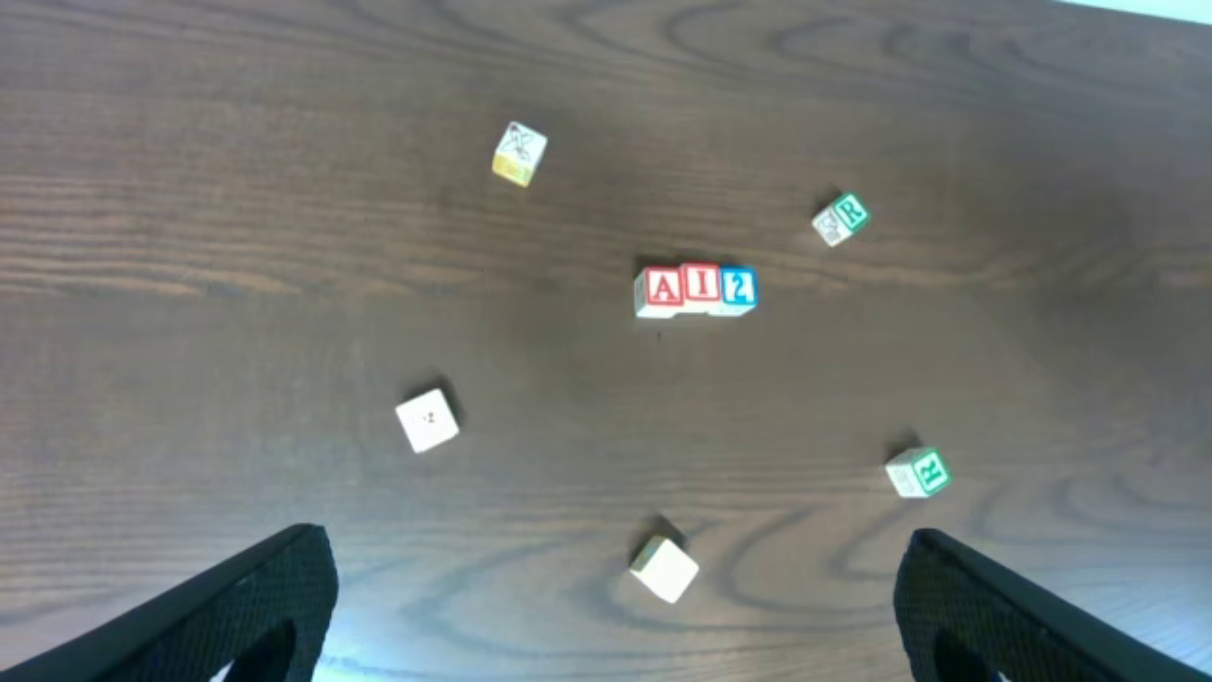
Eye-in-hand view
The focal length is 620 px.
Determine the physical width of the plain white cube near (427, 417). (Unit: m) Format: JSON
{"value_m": 0.030}

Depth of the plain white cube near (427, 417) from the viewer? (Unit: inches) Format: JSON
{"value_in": 15.5}

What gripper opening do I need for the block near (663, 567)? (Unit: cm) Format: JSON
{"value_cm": 3.7}

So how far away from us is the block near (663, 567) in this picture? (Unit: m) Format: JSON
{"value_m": 0.410}

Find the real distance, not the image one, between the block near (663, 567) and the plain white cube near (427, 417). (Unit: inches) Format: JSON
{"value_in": 7.3}

